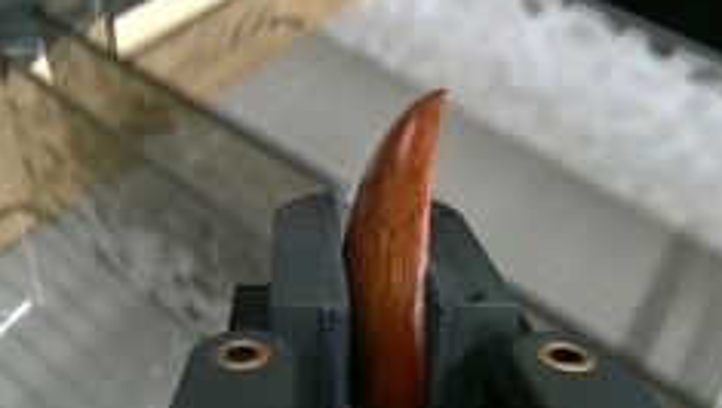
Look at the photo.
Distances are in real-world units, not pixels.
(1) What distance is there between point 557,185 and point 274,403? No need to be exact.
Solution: It comes to 10 in.
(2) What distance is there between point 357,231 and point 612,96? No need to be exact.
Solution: It comes to 9 in.
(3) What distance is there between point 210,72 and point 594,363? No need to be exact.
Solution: It comes to 11 in.
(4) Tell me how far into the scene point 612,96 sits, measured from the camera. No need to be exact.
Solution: Estimated at 11 in.
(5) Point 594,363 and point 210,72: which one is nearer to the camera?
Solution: Closer: point 594,363
